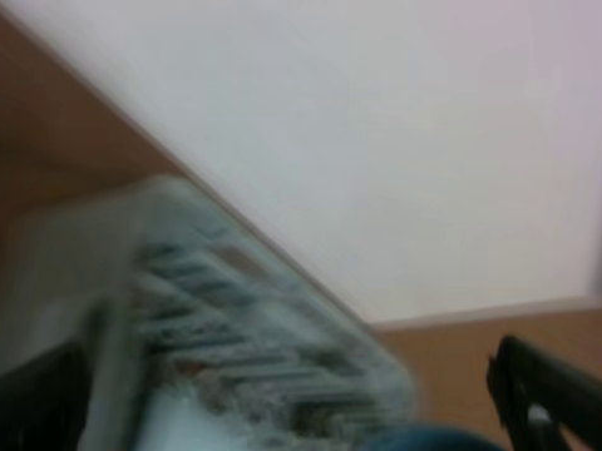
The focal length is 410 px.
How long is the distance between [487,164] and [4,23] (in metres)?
0.379

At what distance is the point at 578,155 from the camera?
0.358m

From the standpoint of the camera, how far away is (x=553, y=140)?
13.40 inches

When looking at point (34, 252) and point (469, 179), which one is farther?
point (469, 179)

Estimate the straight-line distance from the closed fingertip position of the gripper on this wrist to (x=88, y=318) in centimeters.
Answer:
12.3

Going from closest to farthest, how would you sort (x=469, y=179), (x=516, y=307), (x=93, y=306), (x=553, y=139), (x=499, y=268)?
1. (x=93, y=306)
2. (x=553, y=139)
3. (x=469, y=179)
4. (x=499, y=268)
5. (x=516, y=307)

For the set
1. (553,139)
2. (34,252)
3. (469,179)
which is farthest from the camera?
(469,179)

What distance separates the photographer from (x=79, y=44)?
0.268m

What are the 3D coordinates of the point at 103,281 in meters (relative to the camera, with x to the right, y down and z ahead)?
(-0.093, 0.026, 0.187)

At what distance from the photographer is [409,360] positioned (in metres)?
0.719

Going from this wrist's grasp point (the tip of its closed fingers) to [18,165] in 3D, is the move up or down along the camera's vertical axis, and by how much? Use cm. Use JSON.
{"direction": "up", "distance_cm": 7.0}

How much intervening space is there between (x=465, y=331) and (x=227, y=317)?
19.72 inches

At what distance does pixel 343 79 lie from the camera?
288mm

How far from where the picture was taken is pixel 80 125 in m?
0.281

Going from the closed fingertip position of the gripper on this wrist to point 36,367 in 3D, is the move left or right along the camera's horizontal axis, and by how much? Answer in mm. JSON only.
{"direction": "left", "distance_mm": 46}

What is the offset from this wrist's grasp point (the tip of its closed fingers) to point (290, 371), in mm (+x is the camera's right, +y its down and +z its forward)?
(-7, 111, 310)

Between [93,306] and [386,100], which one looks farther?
[386,100]

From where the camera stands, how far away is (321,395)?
0.447 m

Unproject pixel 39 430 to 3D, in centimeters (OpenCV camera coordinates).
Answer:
(-5.1, 4.0, 7.7)

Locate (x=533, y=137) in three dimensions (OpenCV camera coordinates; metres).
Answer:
(0.189, -0.072, 0.337)

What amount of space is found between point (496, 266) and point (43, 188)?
51.3 centimetres

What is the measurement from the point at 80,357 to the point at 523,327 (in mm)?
709

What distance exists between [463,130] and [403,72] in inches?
3.21

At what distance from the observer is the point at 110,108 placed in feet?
1.014

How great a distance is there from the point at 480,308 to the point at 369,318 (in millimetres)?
180

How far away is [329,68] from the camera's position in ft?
0.919

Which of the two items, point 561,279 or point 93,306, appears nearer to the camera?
point 93,306
